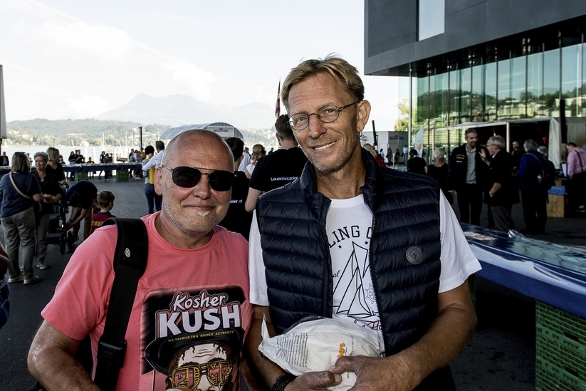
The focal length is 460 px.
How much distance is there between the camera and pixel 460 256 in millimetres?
1899

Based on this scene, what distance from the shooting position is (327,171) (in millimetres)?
1891

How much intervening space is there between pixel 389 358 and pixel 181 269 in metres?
0.86

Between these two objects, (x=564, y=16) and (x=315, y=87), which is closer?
(x=315, y=87)

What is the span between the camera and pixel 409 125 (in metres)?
32.5

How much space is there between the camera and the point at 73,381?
1.57 meters

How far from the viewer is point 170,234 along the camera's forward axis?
1.91m

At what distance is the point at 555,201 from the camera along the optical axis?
1320cm

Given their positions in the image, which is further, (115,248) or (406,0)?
(406,0)

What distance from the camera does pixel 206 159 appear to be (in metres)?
1.94

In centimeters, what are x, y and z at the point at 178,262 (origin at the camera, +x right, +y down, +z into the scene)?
(-47, 27, 184)

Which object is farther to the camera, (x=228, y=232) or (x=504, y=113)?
(x=504, y=113)

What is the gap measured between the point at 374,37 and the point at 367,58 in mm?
1465

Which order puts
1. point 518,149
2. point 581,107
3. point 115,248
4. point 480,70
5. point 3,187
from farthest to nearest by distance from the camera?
point 480,70 > point 581,107 > point 518,149 > point 3,187 > point 115,248

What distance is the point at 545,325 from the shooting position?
3.84 m

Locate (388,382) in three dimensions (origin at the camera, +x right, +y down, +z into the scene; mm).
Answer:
(295, 583, 1462)

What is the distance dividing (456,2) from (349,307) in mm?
26754

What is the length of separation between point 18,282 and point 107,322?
6.39 m

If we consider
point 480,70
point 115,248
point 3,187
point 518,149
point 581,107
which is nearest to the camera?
point 115,248

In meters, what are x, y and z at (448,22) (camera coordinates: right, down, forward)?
(8.52, -9.49, 25.50)

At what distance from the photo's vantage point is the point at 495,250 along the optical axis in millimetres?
4640

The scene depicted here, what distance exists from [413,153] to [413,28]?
1592 centimetres

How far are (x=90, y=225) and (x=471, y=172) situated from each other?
25.9 feet
